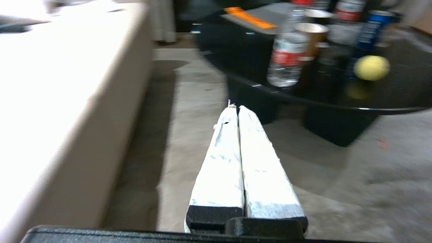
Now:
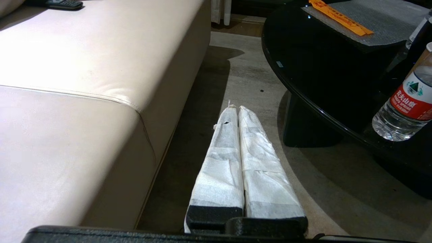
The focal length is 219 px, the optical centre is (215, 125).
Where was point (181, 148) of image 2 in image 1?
[141, 146]
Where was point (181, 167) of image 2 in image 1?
[144, 161]
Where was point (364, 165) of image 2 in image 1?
[296, 132]
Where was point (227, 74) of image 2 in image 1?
[176, 81]
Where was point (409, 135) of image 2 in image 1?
[293, 81]
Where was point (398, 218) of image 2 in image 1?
[325, 165]
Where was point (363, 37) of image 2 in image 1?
[269, 30]
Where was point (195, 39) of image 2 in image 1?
[139, 49]
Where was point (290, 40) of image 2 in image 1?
[215, 37]
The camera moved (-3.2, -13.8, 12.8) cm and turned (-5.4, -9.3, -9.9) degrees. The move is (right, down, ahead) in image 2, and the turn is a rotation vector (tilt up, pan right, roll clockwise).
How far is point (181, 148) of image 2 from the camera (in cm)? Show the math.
Match in image 1: (141, 146)
Lens distortion: small
Corrected for the turn = (141, 146) rotated by (5.4, 9.3, 9.9) degrees = (178, 115)
Disparity in y = 115 - 148 = -33 px
Pixels from centre = 115 - 125 = -10 px
Depth = (focal length * move down - pixels from centre * move ahead) / disparity = (219 * (-13.8) - (-10) * 12.8) / (-33) = (-3022.2 - (-128)) / (-33) = -2894.2 / (-33) = 87.7 cm
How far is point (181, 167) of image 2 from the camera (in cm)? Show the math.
Match in image 1: (144, 161)
Lens distortion: small
Corrected for the turn = (144, 161) rotated by (5.4, 9.3, 9.9) degrees = (179, 130)
Disparity in y = 130 - 167 = -37 px
Pixels from centre = 130 - 125 = 5 px
Depth = (focal length * move down - pixels from centre * move ahead) / disparity = (219 * (-13.8) - 5 * 12.8) / (-37) = (-3022.2 - 64) / (-37) = -3086.2 / (-37) = 83.4 cm
